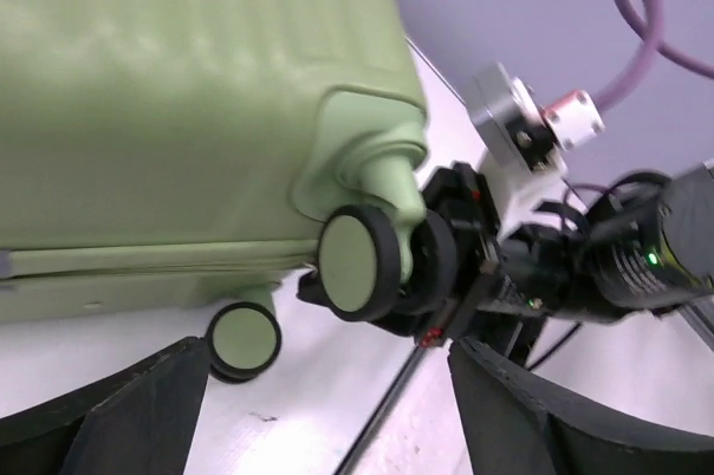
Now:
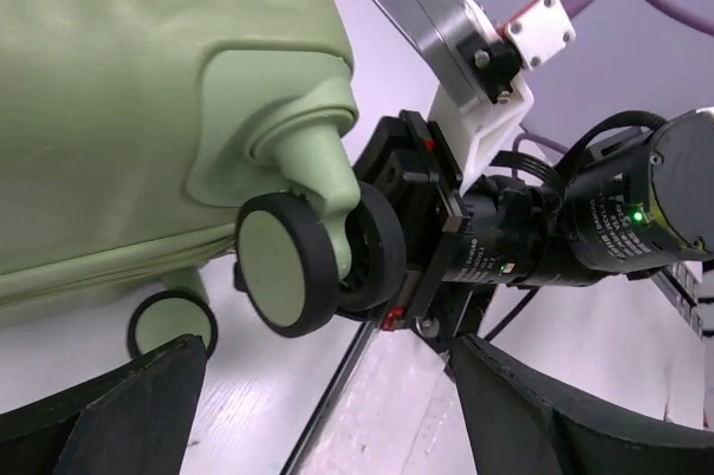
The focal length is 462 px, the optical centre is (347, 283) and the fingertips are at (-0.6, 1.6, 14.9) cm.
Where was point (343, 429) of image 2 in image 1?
[399, 429]
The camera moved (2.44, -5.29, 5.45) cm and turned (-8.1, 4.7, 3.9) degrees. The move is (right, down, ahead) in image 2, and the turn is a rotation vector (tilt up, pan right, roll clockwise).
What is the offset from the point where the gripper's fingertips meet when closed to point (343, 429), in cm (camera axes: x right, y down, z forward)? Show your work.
Same point in image 1: (399, 429)
Lens distortion: small
Corrected for the turn = (399, 429) rotated by (8.1, -4.7, -3.9) degrees = (367, 357)
Disparity in y = 357 - 429 = -72 px
Pixels from centre = 357 - 283 = 74 px
Depth = (focal length · move down - pixels from centre · move ahead) / disparity = (462 · (-5.29) - 74 · 5.45) / (-72) = (-2443.98 - 403.3) / (-72) = -2847.28 / (-72) = 39.5 cm
Right of the camera = (x - centre x) · depth / focal length = (343 - 347) · 39.5 / 462 = -0.3 cm
Down from the camera = (y - centre y) · depth / focal length = (429 - 283) · 39.5 / 462 = 12.5 cm
From the fingertips = (right, down, depth) - fingertips = (-0.3, 12.5, 39.5) - (-0.6, 1.6, 14.9) = (0.3, 10.9, 24.6) cm
Between the fingers? no
